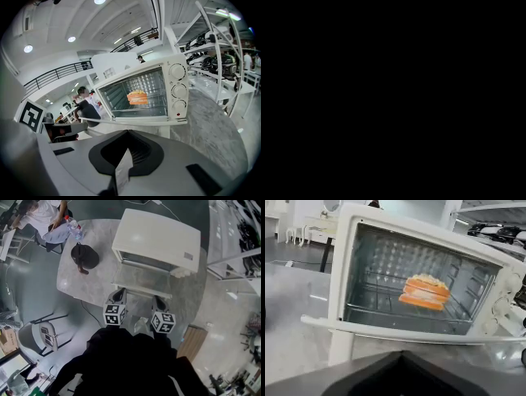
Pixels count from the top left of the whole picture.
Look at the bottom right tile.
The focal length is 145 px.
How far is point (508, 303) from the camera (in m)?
0.307
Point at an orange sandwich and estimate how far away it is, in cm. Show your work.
Position in the image: (424, 291)
Edge pixels: (422, 307), (429, 276)
Size in pixels = √((429 - 422)² + (307 - 276)²) = 32 px
Physical size ≈ 7.6 cm
Depth = focal length · physical size / size in pixels = 145 · 7.6 / 32 = 34.4 cm
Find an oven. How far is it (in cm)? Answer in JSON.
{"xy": [504, 295], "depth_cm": 30.0}
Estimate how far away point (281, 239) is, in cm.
296.5
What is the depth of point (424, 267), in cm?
50.7
